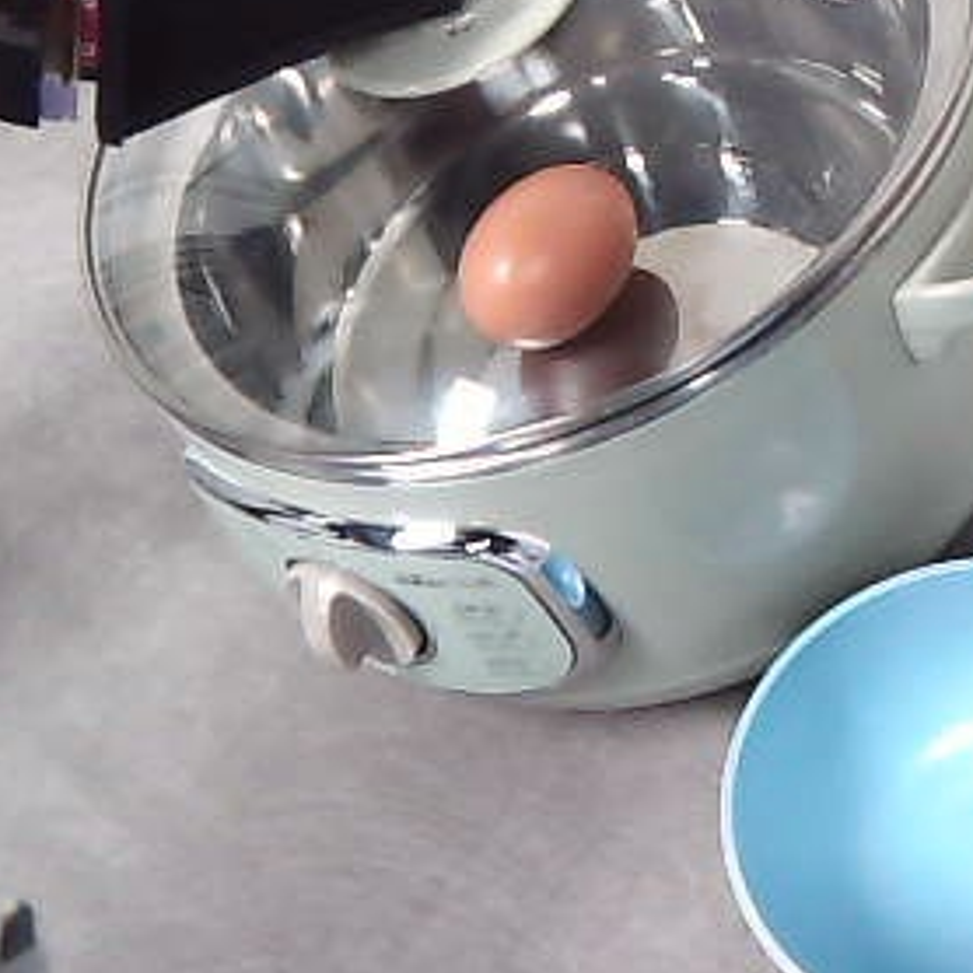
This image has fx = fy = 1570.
> Suppose the brownish egg at (551, 257) and the lid swapped spots. In the image, which side of the lid would the brownish egg at (551, 257) then be on: right or left?
Right.
> The arm must reach the lid, starting from the brownish egg at (551, 257); which direction across the image is that, right or left?
Right.
